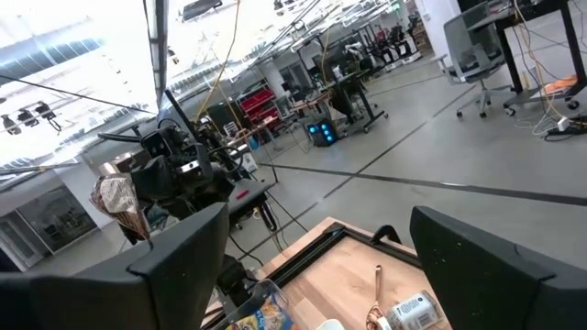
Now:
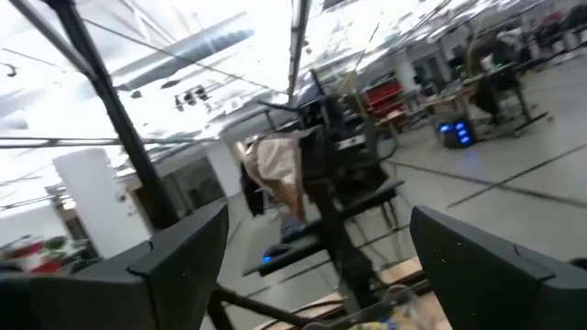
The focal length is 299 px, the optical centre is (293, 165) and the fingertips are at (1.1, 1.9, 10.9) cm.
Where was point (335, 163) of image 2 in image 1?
[180, 185]
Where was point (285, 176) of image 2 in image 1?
[128, 207]
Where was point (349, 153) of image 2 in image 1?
[191, 175]
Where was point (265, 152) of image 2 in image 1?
[107, 189]
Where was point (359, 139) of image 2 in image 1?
[195, 164]
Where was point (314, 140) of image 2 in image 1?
[157, 169]
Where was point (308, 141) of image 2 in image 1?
[152, 170]
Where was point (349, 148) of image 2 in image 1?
[190, 171]
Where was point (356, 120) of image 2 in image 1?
[190, 148]
